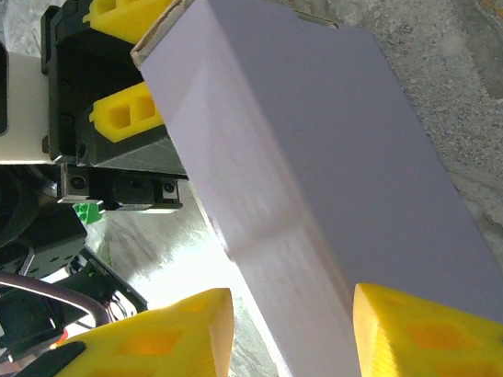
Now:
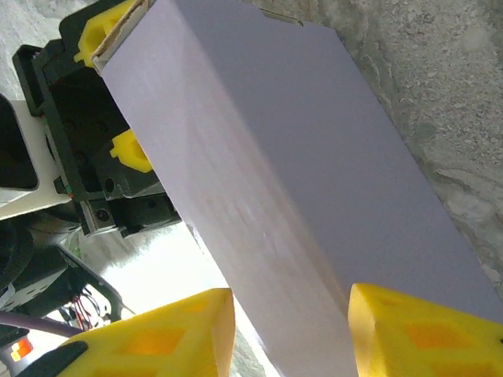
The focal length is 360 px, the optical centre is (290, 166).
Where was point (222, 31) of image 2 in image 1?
moved
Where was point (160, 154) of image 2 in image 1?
moved
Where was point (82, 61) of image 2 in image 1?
moved
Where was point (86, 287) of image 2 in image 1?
[116, 294]
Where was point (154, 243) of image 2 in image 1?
[176, 252]
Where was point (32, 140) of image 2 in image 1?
moved
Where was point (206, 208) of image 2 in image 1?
moved
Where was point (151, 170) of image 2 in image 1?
moved
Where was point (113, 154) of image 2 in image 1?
moved
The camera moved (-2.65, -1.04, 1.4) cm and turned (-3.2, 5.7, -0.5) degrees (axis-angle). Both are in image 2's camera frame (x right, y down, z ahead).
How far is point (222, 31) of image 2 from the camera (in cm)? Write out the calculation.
Match in image 1: it moved, so can't triangulate
Depth by eye ≈ 12.1 cm
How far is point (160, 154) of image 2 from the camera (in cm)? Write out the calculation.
Match in image 1: it moved, so can't triangulate
Depth by eye ≈ 11.9 cm
